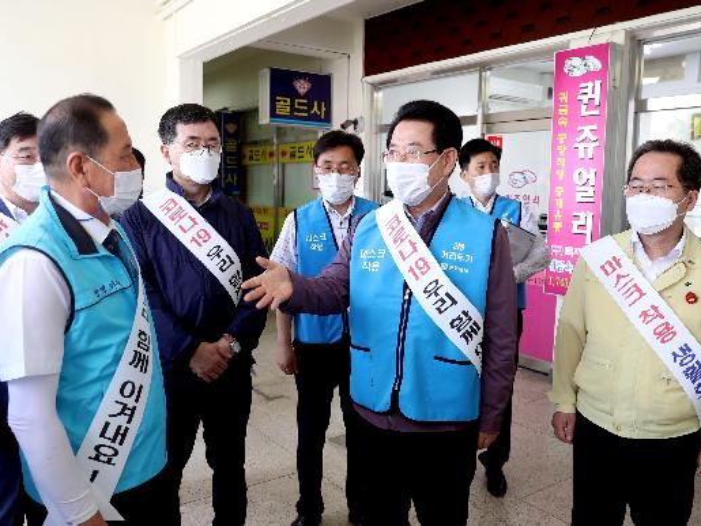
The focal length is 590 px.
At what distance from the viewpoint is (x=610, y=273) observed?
1.71 meters

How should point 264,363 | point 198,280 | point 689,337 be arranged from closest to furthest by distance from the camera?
1. point 689,337
2. point 198,280
3. point 264,363

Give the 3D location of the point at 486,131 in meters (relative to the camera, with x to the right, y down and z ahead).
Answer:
(1.16, -1.12, 5.07)

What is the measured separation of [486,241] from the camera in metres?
1.55

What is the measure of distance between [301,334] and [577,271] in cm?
108

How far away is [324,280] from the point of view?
5.57ft

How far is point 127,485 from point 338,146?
1.66m

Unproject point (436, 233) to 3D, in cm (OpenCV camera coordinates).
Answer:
(23, -8, 159)

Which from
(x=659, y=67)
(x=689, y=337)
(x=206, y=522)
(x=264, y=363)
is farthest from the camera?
(x=264, y=363)

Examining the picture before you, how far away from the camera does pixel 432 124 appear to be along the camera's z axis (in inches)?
63.7

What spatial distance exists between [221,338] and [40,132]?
912 millimetres

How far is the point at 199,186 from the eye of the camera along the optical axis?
2.03 metres

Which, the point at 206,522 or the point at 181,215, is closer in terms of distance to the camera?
the point at 181,215

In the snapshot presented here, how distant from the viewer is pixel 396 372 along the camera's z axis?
60.5 inches

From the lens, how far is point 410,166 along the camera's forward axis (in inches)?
63.7

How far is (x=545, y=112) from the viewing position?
460 cm

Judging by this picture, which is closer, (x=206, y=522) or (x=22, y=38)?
(x=206, y=522)

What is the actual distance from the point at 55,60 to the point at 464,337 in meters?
4.01

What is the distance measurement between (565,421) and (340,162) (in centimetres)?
132

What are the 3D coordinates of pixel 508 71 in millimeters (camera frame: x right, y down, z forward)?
(1309, -1589, 4940)

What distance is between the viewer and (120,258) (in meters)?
1.29

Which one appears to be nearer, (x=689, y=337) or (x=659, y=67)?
(x=689, y=337)

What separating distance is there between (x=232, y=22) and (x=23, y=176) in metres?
2.52
